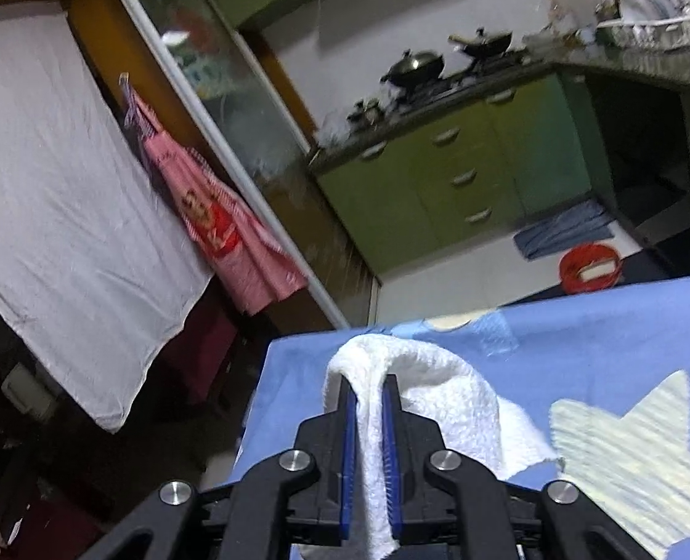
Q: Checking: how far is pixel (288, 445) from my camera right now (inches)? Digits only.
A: 18.1
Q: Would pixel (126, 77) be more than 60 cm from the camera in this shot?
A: Yes.
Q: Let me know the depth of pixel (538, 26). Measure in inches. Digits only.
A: 63.0
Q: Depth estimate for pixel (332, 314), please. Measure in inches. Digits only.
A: 58.5
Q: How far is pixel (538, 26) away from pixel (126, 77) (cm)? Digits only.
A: 208.8
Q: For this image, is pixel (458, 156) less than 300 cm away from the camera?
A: Yes.
